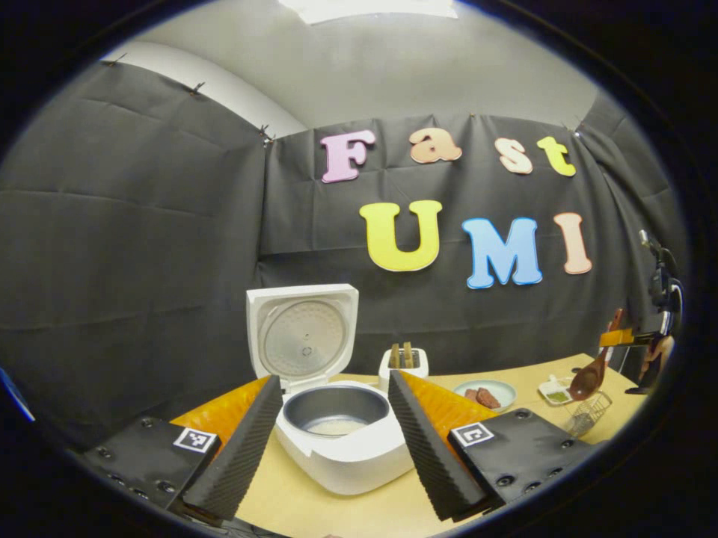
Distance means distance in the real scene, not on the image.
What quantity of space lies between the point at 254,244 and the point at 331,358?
0.836 meters

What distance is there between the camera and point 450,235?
931 millimetres

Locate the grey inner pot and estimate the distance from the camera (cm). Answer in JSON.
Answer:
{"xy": [334, 415], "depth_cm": 50.6}

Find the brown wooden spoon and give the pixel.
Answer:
(588, 377)

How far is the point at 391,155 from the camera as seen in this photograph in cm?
103.9

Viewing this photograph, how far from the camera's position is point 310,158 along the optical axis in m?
1.154

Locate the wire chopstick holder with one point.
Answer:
[588, 412]

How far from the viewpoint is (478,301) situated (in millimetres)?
875

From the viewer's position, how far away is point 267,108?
2.133m

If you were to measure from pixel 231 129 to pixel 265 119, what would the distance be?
1.643 m

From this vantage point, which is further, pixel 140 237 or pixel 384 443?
pixel 140 237

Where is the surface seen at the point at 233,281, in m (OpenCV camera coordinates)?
(-0.557, 0.062, 0.958)

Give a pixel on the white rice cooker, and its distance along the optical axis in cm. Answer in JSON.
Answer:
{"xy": [342, 448], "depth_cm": 23.6}

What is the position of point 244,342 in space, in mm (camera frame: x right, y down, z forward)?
(-523, 391, 962)

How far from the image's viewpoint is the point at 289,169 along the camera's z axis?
118.4 cm

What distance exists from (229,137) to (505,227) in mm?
1415

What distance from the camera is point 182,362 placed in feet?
2.091

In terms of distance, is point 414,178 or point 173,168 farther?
point 414,178

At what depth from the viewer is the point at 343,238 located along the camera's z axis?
41.10 inches

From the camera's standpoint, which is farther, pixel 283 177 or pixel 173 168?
pixel 283 177

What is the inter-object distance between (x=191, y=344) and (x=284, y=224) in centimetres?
76.8
